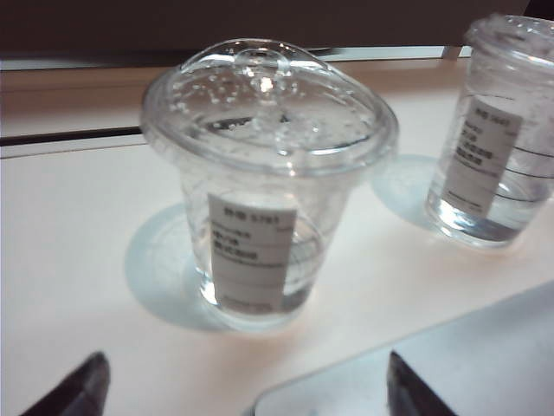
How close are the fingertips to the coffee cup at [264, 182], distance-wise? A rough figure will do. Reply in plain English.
Distance from the claw tips to the coffee cup at [264, 182] is estimated at 60 millimeters.
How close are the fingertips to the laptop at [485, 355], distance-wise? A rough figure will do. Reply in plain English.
Distance from the claw tips to the laptop at [485, 355] is estimated at 136 millimeters.
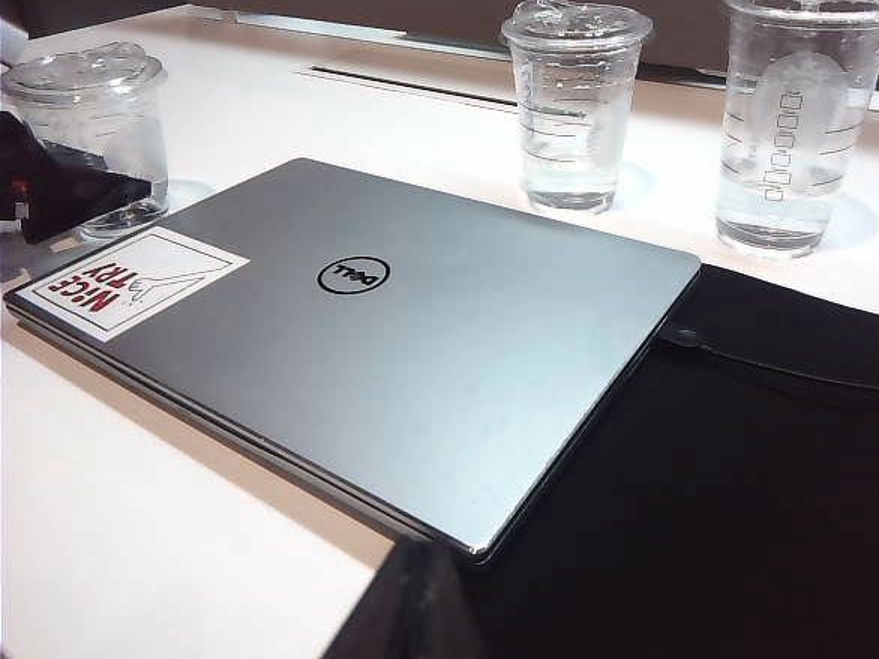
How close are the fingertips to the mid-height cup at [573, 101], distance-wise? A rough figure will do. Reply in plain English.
Distance from the claw tips to the mid-height cup at [573, 101] is estimated at 370 millimeters.
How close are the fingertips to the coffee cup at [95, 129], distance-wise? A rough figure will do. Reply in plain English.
Distance from the claw tips to the coffee cup at [95, 129] is estimated at 430 millimeters.
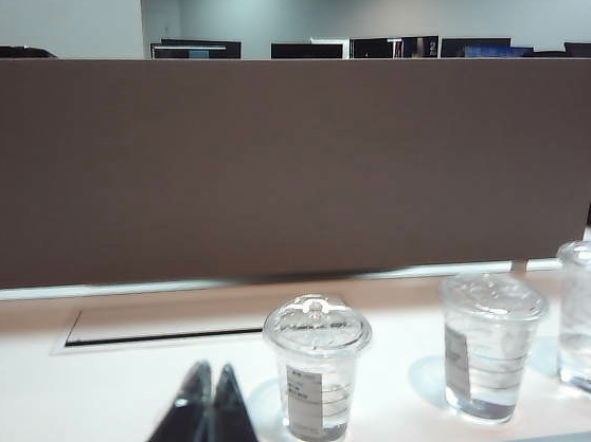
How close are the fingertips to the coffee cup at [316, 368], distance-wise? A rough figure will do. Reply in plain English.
Distance from the claw tips to the coffee cup at [316, 368] is estimated at 334 millimeters.
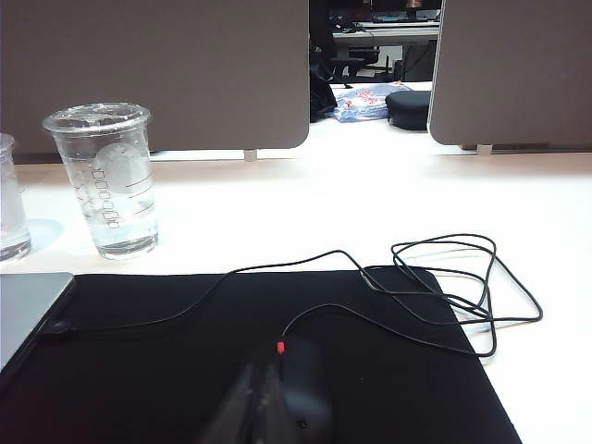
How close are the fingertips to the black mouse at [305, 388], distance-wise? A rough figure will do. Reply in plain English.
Distance from the claw tips to the black mouse at [305, 388] is estimated at 196 millimeters.
